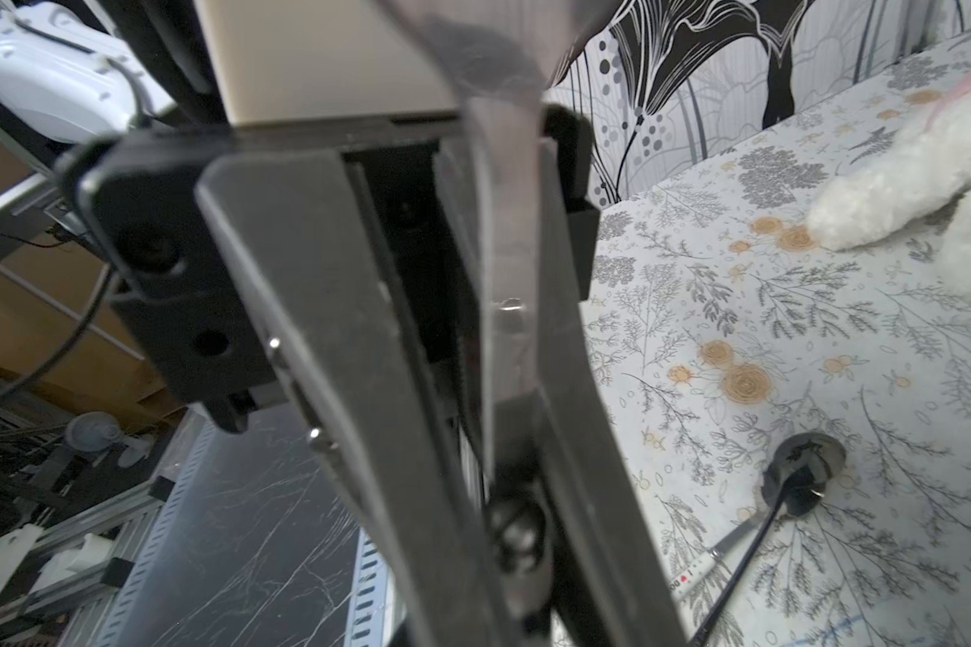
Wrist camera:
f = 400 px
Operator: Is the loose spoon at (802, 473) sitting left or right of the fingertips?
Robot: right
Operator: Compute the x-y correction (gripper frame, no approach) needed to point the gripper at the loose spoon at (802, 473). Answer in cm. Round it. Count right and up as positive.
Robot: 19, -11
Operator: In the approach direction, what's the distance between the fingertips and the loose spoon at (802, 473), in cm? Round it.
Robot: 15
